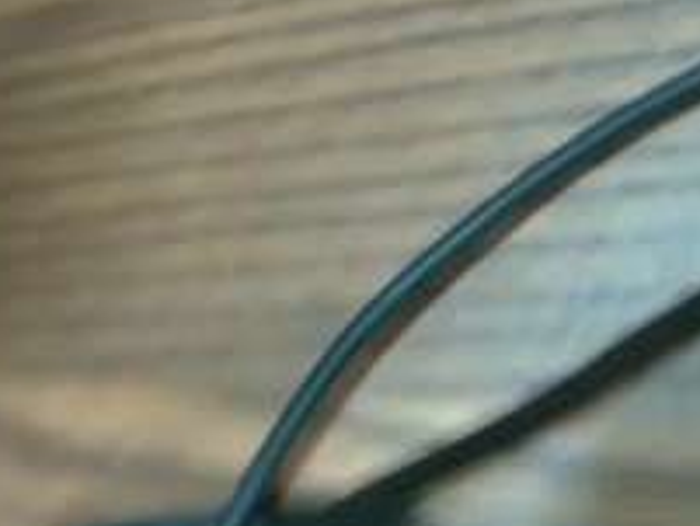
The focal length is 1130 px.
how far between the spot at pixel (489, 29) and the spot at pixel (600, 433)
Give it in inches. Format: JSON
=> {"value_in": 3}
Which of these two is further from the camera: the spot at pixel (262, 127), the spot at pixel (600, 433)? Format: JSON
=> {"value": "spot at pixel (262, 127)"}
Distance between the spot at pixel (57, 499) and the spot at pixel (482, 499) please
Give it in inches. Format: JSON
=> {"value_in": 3}
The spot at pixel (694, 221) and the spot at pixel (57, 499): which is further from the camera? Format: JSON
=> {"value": "spot at pixel (57, 499)"}
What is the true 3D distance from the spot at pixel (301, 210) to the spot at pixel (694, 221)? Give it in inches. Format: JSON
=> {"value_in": 3}
